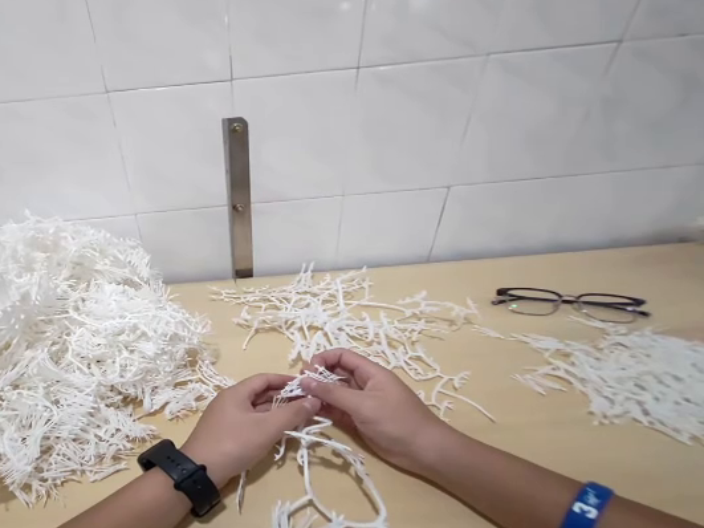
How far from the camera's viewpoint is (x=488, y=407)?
44.8 cm

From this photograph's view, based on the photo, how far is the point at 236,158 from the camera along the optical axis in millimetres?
553

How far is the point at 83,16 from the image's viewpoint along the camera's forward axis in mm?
417

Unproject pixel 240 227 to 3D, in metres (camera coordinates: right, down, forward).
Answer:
(-0.161, -0.074, 0.627)

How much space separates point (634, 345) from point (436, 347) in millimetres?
193

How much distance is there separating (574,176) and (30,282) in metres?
0.76

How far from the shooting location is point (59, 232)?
433 millimetres

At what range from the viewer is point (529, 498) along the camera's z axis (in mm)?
307

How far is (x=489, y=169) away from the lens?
71.9 centimetres

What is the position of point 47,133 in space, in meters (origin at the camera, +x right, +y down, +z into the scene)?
(-0.369, -0.226, 0.456)

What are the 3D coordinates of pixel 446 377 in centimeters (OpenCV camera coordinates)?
(8.8, 15.2, 47.5)

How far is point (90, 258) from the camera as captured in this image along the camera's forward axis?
0.44 meters

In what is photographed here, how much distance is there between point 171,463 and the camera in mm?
249

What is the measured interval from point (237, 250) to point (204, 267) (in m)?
0.07

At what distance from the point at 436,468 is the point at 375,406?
0.07m

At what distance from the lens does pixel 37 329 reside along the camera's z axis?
31.9 cm

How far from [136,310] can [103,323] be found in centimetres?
3.7
